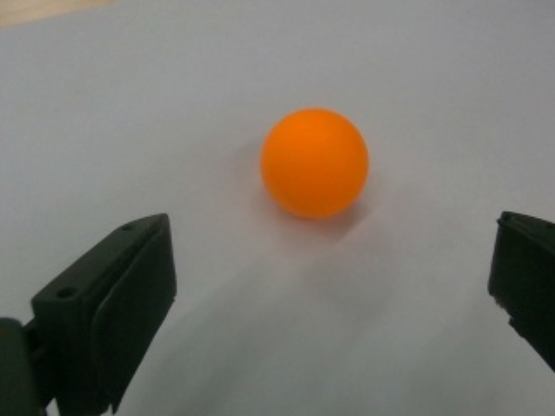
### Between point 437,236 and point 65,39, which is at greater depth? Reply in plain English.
Point 65,39 is further.

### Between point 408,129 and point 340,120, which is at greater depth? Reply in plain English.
That would be point 408,129.

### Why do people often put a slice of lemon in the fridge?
Lemon is thought to help freshen the air and cut down on food smells.

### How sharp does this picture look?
A bit soft and grainy.

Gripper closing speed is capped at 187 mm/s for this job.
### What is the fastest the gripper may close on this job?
187 mm/s

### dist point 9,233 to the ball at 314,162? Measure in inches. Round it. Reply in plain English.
Straight line: 4 inches.

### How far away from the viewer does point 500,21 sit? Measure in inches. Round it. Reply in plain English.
That's 10 inches.

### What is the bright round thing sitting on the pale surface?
It is a plain orange ball that looks like a ping-pong ball.

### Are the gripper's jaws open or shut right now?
The gripper is open, with its two dark jaws well apart.

